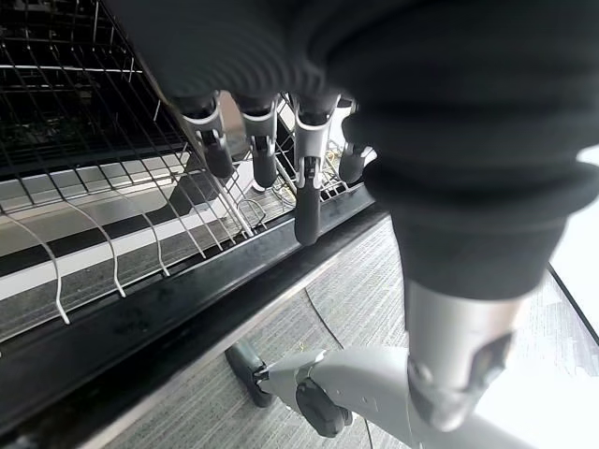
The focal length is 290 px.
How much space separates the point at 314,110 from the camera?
0.125m

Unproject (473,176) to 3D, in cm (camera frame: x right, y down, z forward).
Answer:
(2.9, -1.1, 4.9)

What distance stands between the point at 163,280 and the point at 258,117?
10.4cm

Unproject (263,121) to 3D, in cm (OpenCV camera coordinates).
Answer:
(-1.9, -5.8, 13.8)

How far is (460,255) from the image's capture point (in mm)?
59

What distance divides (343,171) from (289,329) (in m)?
0.706

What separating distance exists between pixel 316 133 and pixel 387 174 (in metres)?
0.092

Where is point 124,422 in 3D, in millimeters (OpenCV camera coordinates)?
(-82, 83, 135)

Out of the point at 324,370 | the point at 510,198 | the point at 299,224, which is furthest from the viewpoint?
the point at 324,370

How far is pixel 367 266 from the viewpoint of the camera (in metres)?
1.061

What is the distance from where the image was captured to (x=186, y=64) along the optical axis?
0.066 m

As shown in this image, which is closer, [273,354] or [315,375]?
[315,375]

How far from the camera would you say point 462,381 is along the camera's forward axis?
0.080 m

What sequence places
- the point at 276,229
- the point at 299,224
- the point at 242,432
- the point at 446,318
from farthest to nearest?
the point at 242,432, the point at 276,229, the point at 299,224, the point at 446,318

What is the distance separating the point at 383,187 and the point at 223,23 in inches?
1.71

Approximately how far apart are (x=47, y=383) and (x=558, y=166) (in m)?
0.185

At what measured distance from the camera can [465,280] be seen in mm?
61

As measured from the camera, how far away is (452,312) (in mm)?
68

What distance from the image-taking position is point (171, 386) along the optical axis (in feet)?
0.489

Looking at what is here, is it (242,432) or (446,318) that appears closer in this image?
(446,318)

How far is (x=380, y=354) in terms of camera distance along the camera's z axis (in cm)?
37.1

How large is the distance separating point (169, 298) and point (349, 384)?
0.310 m

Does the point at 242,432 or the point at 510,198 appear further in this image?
the point at 242,432
